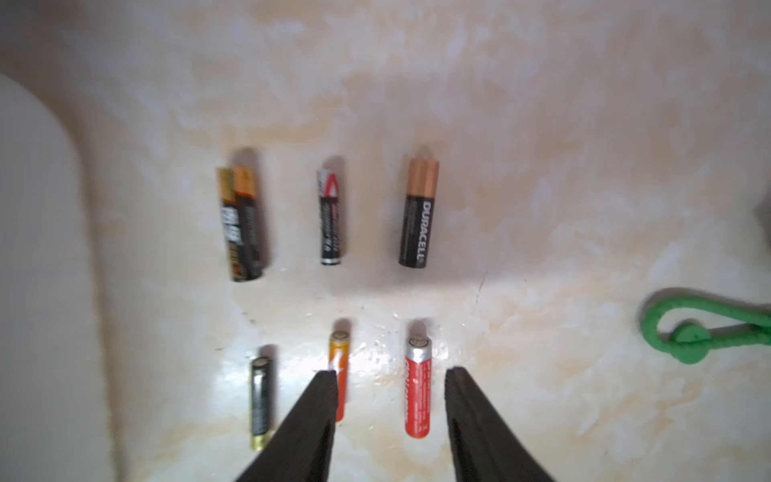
Question: Please report the distance between the fingertips and the orange-red battery at (341, 338). Give it in metres.
Answer: around 0.051 m

Question: Please report the distance between the fingertips and the black-and-copper battery at (424, 168). Give it in metres.
Answer: around 0.089 m

Question: Please report the distance between the fingertips and the red battery at (419, 344). Give it in metres.
Answer: around 0.051 m

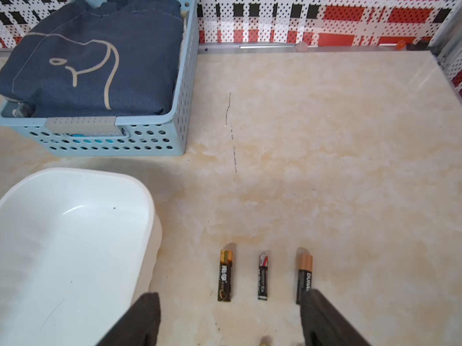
Question: Please report the distance between the fingertips and the black-and-copper battery at (224, 295). Give it in metres.
Answer: around 0.148 m

Question: Please report the distance between the fingertips and the light blue perforated basket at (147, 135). Give it in metres.
Answer: around 0.234 m

